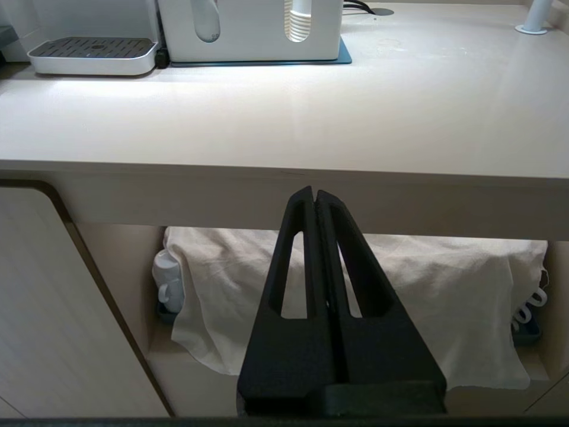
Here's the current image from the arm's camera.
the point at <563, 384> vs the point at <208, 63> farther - The point at <563, 384>
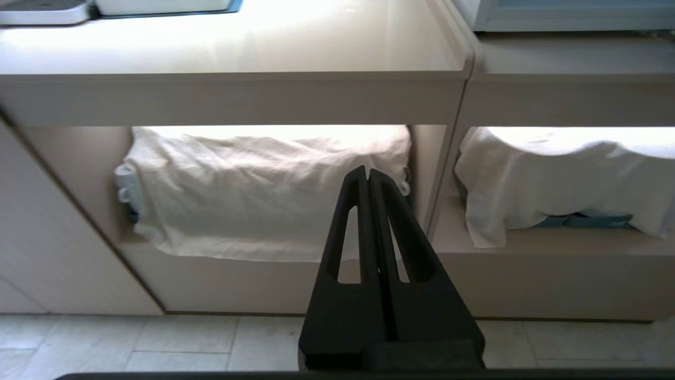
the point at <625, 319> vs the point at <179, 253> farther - The point at <625, 319>
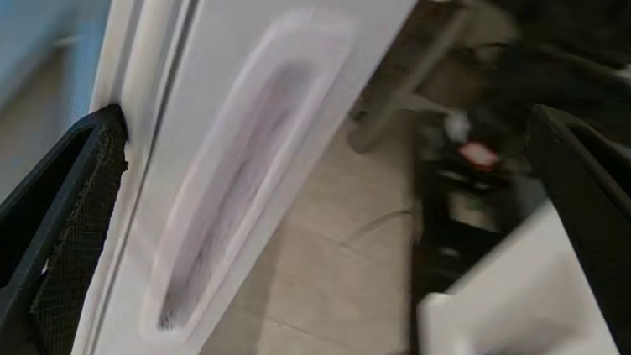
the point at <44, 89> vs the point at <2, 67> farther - The point at <44, 89>
